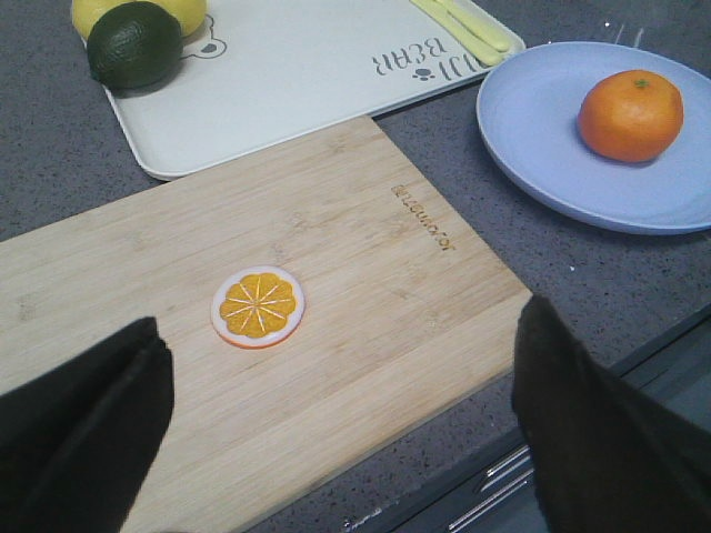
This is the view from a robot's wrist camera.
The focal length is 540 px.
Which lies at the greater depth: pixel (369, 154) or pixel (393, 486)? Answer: pixel (369, 154)
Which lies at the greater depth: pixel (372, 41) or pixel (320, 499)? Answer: pixel (372, 41)
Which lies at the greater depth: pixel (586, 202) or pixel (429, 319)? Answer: pixel (586, 202)
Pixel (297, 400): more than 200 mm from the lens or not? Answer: Yep.
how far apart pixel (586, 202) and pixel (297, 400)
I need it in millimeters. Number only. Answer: 259
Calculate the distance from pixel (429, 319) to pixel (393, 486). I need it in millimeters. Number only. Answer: 99
